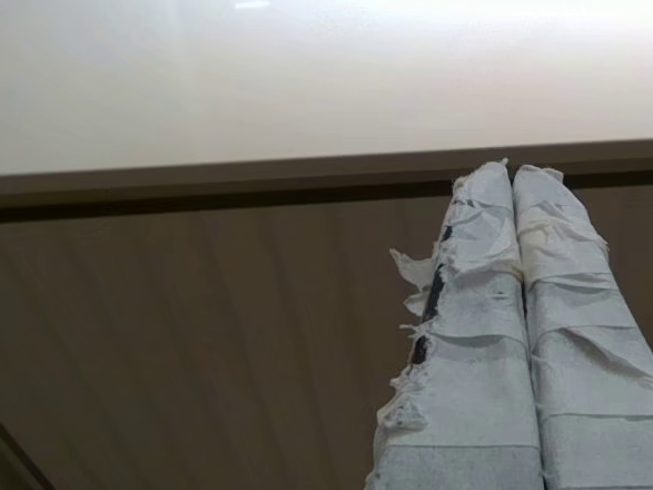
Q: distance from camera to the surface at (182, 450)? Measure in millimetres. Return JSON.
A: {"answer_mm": 705}
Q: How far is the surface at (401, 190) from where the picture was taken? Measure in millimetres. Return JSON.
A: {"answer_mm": 483}
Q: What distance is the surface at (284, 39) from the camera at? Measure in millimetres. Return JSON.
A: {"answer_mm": 577}
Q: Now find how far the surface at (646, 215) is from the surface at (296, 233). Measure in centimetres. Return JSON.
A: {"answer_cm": 24.1}
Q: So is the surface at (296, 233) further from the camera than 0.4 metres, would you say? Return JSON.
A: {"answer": true}
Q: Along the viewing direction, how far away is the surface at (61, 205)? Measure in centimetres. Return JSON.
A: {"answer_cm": 51.6}
